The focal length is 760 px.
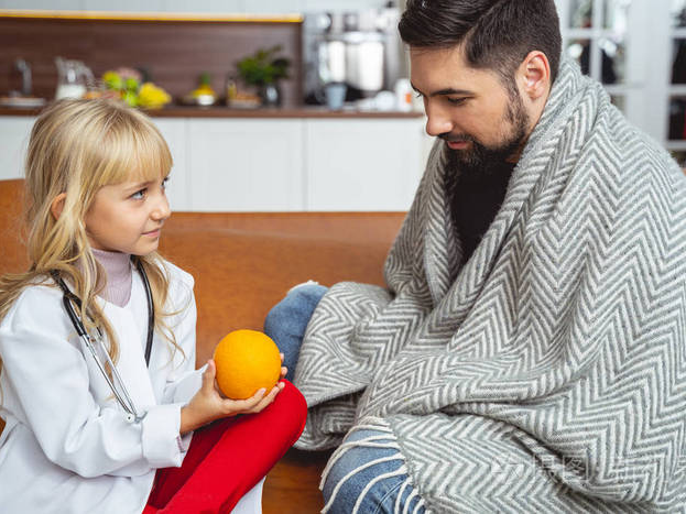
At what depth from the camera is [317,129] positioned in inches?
151

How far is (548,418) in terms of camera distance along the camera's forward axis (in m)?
1.11

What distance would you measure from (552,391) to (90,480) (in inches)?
26.8

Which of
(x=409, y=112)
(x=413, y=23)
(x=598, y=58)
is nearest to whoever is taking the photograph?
(x=413, y=23)

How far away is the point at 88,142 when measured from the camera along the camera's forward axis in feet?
3.50

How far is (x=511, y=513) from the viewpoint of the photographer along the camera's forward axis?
3.62 ft

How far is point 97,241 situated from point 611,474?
81cm

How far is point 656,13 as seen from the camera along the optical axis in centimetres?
521

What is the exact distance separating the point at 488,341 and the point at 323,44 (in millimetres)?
3808

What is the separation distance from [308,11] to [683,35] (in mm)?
2599

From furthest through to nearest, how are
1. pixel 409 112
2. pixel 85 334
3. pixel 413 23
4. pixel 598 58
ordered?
pixel 598 58 → pixel 409 112 → pixel 413 23 → pixel 85 334

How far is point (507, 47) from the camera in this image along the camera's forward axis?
4.39 ft

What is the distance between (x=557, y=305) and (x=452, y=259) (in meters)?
0.35

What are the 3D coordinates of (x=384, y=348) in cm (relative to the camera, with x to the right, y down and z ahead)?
(8, 18, 151)

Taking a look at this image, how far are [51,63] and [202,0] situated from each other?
1.11 meters

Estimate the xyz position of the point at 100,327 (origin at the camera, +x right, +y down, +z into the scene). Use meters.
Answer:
(-0.34, 0.10, 1.08)

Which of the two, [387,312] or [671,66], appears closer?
[387,312]

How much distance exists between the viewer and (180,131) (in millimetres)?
3762

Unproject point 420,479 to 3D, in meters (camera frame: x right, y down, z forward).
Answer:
(0.11, 0.32, 1.10)

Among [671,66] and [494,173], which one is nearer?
[494,173]

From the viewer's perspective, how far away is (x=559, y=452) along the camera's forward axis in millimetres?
1120

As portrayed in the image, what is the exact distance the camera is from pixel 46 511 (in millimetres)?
1058

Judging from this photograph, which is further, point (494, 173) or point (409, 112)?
point (409, 112)
